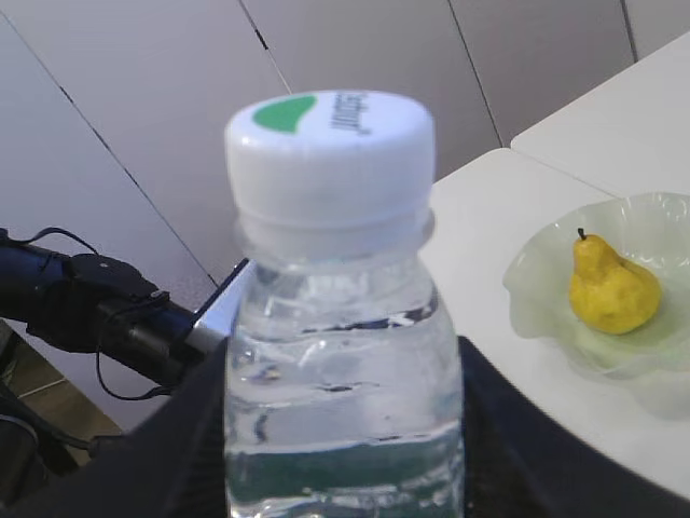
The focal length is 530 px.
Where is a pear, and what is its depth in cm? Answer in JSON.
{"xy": [615, 291], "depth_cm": 45.5}
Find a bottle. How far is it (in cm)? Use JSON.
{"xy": [343, 398], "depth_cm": 8.1}
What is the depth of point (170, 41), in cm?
104.5
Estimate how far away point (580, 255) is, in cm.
47.4
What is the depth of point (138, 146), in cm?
111.5
